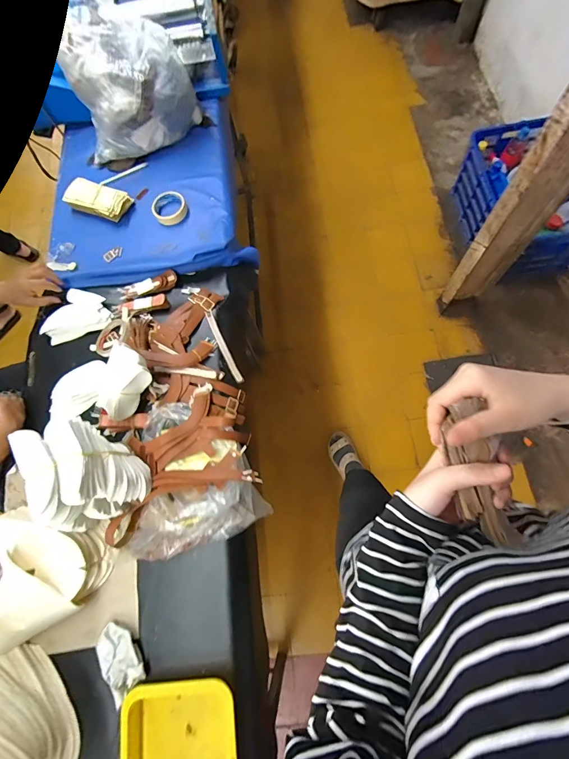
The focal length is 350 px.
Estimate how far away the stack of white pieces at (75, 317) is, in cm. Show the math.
Edges: (96, 293), (54, 345)
True span ≈ 17.0 cm
Span in pixels = √((96 − 54)² + (345 − 293)²) = 67 px
Distance = focal length × true span ÷ span in pixels = 350 × 17.0 ÷ 67 = 88.8 cm
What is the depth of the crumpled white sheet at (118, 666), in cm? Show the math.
Edges: (110, 622), (119, 710)
True span ≈ 16.6 cm
Span in pixels = √((119 − 110)² + (710 − 622)²) = 88 px
Distance = focal length × true span ÷ span in pixels = 350 × 16.6 ÷ 88 = 66.0 cm
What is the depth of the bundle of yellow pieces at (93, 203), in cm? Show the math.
Edges: (66, 189), (129, 209)
True span ≈ 18.1 cm
Span in pixels = √((129 − 66)² + (209 − 189)²) = 66 px
Distance = focal length × true span ÷ span in pixels = 350 × 18.1 ÷ 66 = 96.0 cm
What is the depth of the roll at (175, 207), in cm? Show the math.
Edges: (151, 209), (188, 209)
True span ≈ 10.2 cm
Span in pixels = 188 − 151 = 37 px
Distance = focal length × true span ÷ span in pixels = 350 × 10.2 ÷ 37 = 96.5 cm
